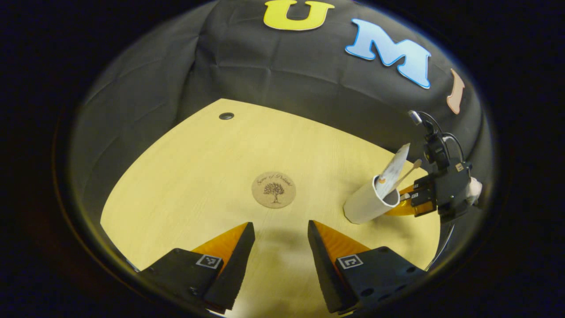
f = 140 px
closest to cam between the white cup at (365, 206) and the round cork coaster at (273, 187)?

the white cup

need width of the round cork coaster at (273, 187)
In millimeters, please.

99 millimeters

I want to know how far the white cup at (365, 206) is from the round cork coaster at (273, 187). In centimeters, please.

20.5 centimeters

